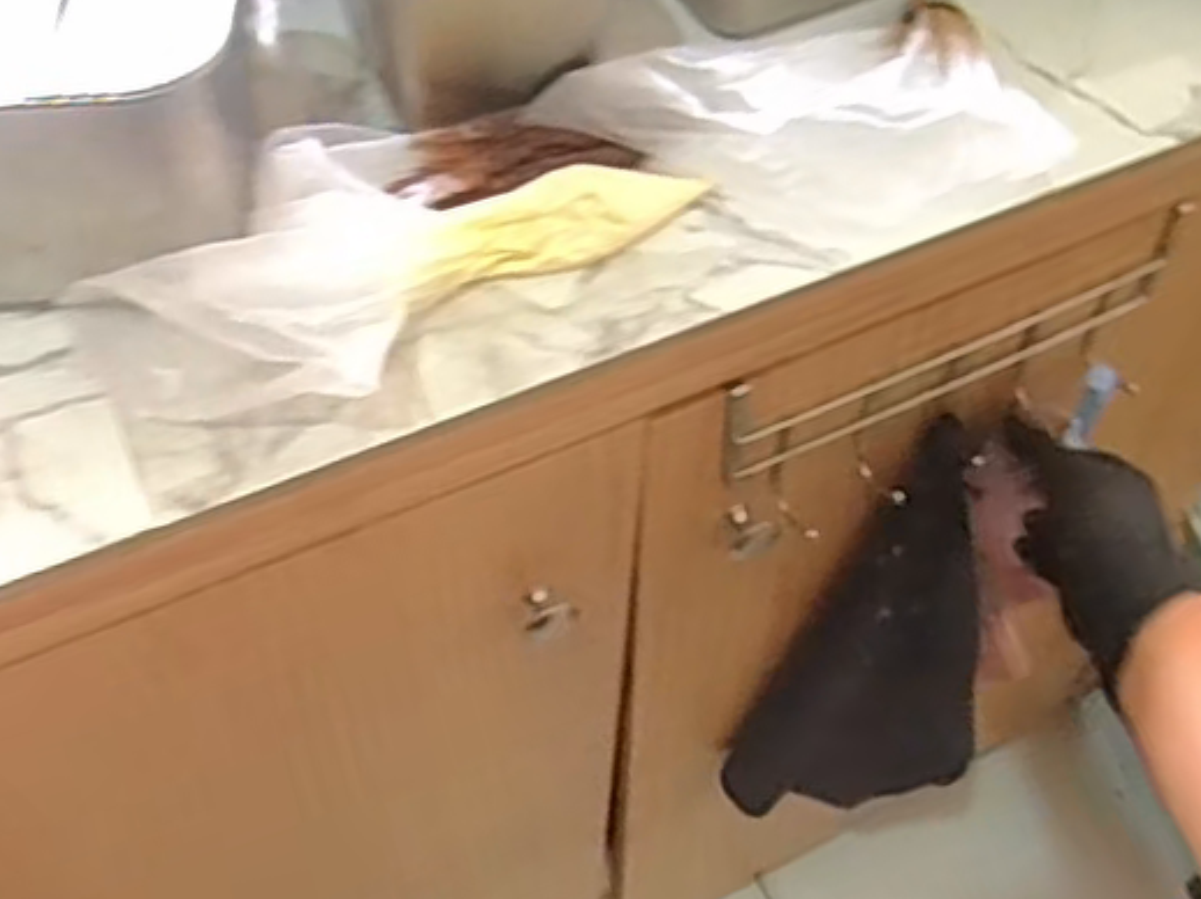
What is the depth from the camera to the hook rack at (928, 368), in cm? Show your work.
Opposite edges: (722, 472), (1157, 290)
Real size across the view ≈ 22.2 cm
Apparent size = √((1157 − 722)² + (472 − 290)²) = 472 px
Focal length ≈ 1290 px
Distance from the camera = focal length × real size / apparent size = 1290 × 22.2 / 472 = 60.7 cm
